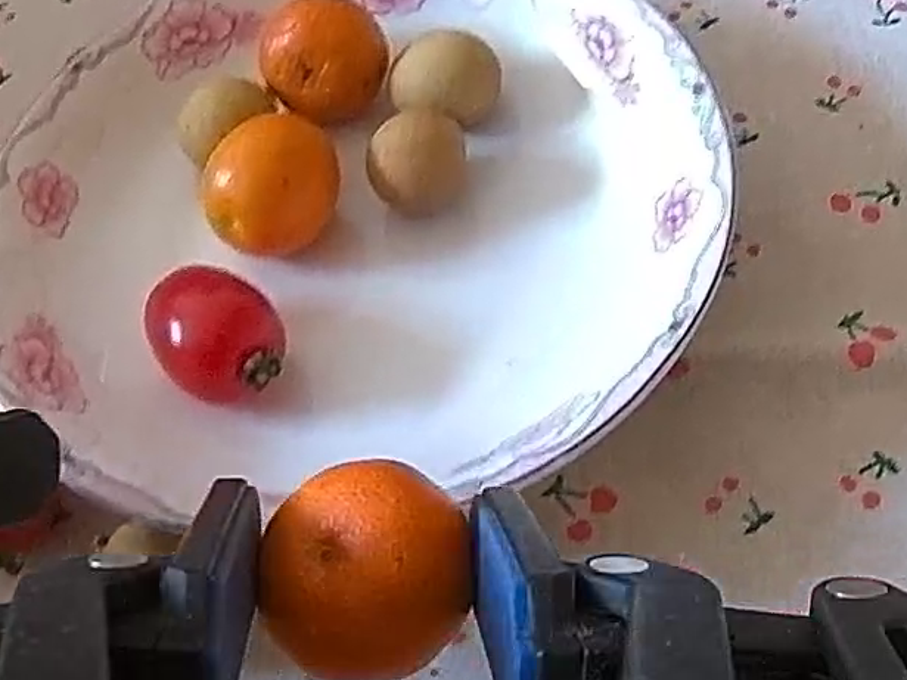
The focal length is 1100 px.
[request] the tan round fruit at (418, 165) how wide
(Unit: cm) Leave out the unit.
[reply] 2.4
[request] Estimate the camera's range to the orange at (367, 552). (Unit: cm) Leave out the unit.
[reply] 12.7
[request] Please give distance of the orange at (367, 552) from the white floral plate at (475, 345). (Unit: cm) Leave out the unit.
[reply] 12.7
